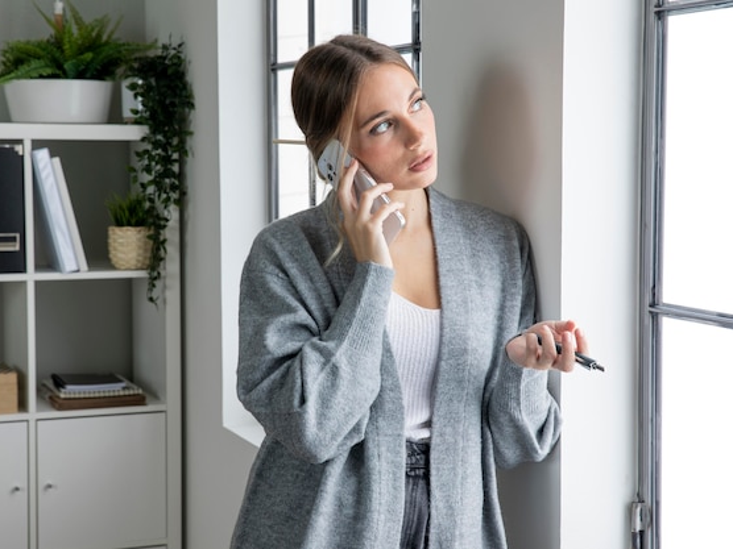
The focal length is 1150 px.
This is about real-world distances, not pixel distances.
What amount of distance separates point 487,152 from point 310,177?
0.99 metres

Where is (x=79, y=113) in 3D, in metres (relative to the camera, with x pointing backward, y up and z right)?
(-3.15, 0.44, -0.79)

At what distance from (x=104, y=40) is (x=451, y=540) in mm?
2204

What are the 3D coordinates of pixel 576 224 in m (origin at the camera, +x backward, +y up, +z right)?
(-1.64, 0.07, 0.30)

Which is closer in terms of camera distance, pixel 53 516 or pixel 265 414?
pixel 265 414

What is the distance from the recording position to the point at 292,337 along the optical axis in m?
1.62

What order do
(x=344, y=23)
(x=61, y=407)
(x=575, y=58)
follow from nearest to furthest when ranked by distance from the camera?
(x=575, y=58) → (x=344, y=23) → (x=61, y=407)

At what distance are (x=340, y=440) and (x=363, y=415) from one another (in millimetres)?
47

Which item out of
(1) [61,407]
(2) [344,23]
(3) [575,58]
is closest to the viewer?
(3) [575,58]

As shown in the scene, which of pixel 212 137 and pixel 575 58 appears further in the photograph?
pixel 212 137

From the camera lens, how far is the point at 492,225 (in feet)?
5.61

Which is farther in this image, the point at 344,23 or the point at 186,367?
the point at 186,367

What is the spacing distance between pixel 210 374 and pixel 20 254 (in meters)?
0.62

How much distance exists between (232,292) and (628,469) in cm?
138

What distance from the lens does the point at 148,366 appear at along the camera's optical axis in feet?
11.2

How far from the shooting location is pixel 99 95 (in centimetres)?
319

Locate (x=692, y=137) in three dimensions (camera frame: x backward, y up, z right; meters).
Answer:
(-1.58, 0.19, 0.44)

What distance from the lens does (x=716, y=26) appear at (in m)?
1.53

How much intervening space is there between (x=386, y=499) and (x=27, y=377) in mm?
1764

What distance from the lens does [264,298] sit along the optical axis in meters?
1.66

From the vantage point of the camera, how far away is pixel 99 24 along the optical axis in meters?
3.17

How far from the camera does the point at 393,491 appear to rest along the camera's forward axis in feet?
5.32

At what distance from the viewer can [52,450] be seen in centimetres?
314
